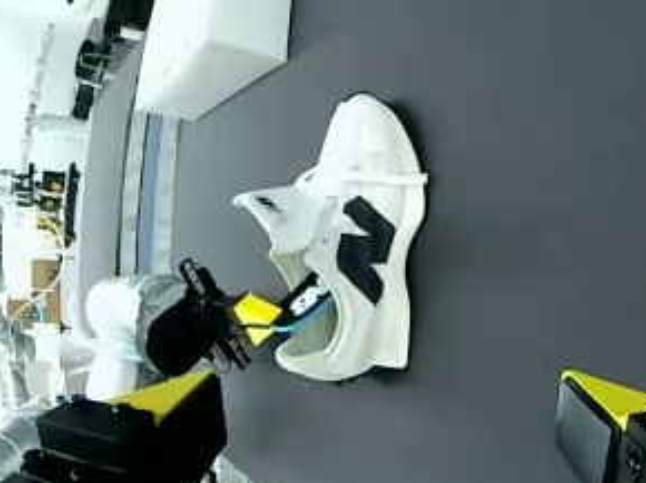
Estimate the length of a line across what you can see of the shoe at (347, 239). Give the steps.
Actual span ~ 14.7 cm
Edges: (273, 260), (419, 221)
Span in pixels = sqrt((419 - 273)**2 + (260 - 221)**2) = 151 px
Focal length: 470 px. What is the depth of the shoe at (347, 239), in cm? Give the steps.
Depth = focal length * actual span / span in pixels = 470 * 14.7 / 151 = 45.8 cm
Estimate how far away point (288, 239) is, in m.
0.395
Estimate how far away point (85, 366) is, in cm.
362.1
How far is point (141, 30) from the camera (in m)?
3.265
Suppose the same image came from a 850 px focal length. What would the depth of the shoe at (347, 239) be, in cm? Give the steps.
Depth = focal length * actual span / span in pixels = 850 * 14.7 / 151 = 82.7 cm
